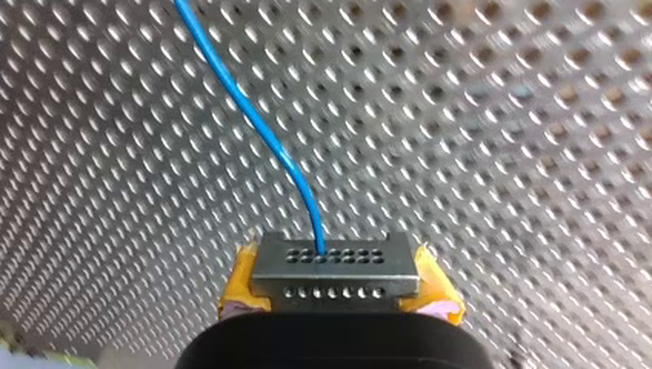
Question: In the actual world, the spot at <403, 36> is how far from the grey connector at <334, 266>?
Answer: 5.5 inches

Question: For this image, determine the depth of the spot at <109, 42>.
Answer: 10.1 inches

Question: What depth would a depth sensor at the camera report for the grey connector at <334, 266>?
Answer: 4.6 inches

Question: Depth to the spot at <446, 232>, please.
Answer: 11.2 inches

